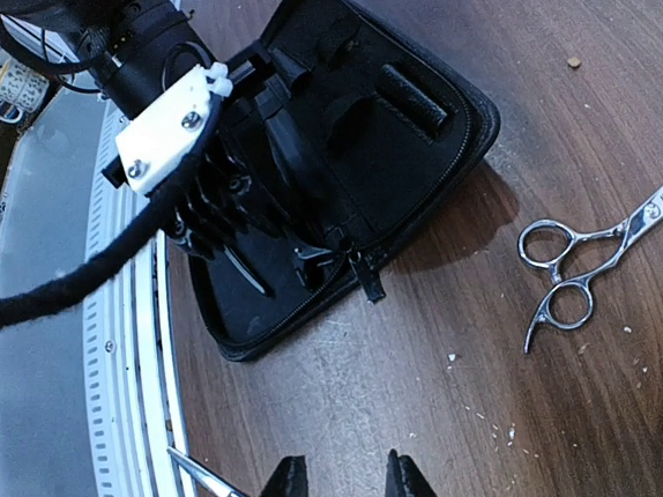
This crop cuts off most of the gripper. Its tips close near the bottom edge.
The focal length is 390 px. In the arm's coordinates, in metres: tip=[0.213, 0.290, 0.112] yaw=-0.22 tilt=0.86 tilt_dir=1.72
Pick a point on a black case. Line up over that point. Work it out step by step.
Black case: at (394, 126)
Where the gripper would land: (424, 439)
Error right in the image ~ 0.005 m (as if seen from straight overhead; perspective puts the point's pixel left of the landing spot)
Error up in the image ~ 0.162 m
Image right, in the arm's axes = (cos(yaw), sin(yaw)) = (cos(-0.22), sin(-0.22)) = (0.976, -0.218)
Image up, in the arm's axes = (-sin(yaw), cos(yaw)) = (0.218, 0.976)
Move = error right * image right + error up * image up = 0.005 * (0.976, -0.218) + 0.162 * (0.218, 0.976) = (0.040, 0.157) m
Goal = tip + move = (0.213, 0.290) + (0.040, 0.157) = (0.253, 0.447) m
Distance to move = sqrt(0.040**2 + 0.157**2) = 0.162 m
Lined up already (within 0.02 m)? 0.162 >= 0.02, so no
